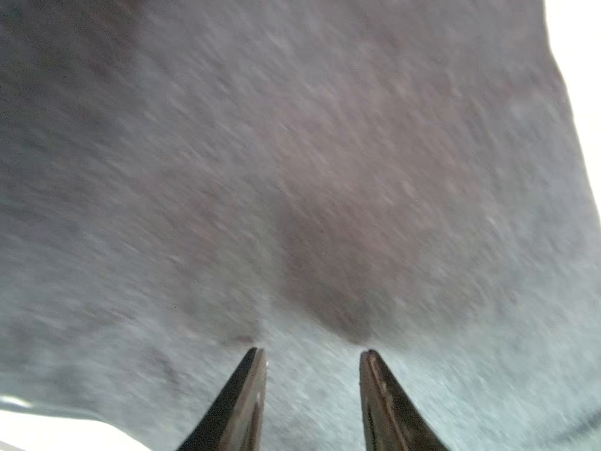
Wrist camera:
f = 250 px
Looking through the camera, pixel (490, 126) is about 0.085 m away.
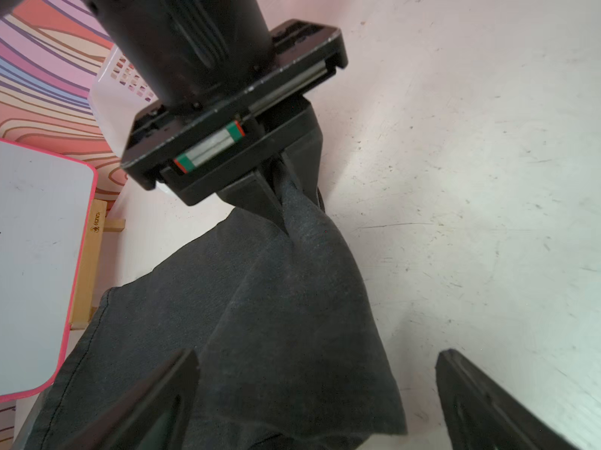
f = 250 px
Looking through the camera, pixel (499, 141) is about 0.155 m away.
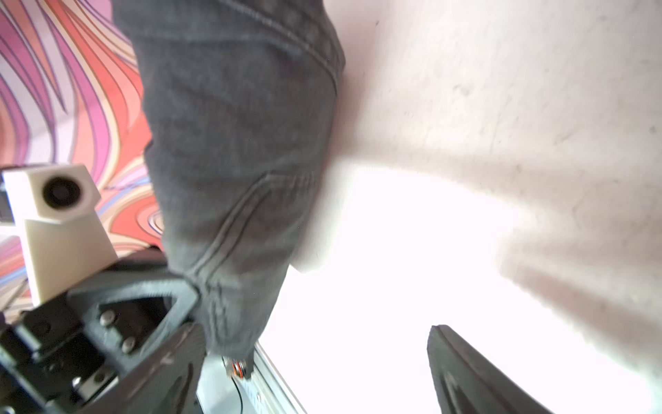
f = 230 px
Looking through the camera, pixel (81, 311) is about 0.149 m away.
